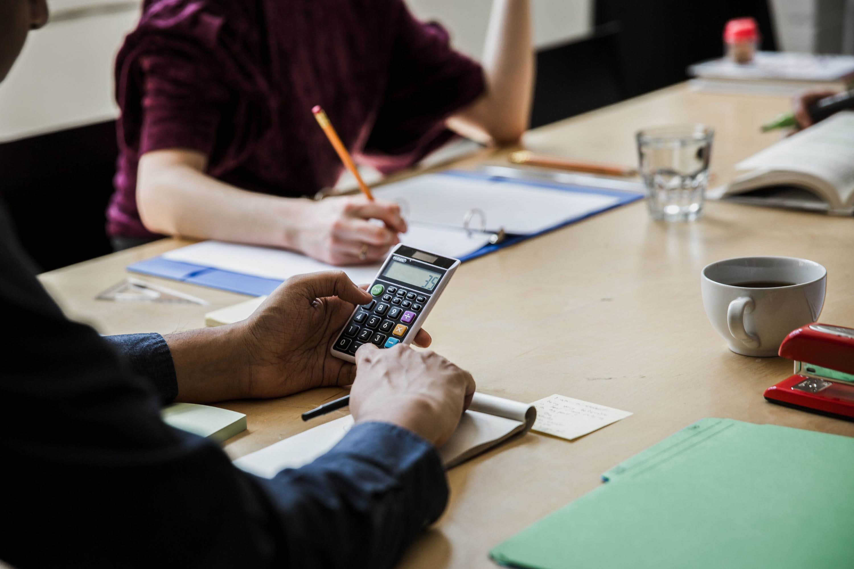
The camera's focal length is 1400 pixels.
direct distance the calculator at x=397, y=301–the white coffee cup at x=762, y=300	0.26 meters.
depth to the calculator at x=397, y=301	1.05 meters.
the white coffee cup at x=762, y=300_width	0.09 meters.
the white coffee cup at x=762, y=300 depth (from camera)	0.99 meters.
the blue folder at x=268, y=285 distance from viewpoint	1.25 meters.
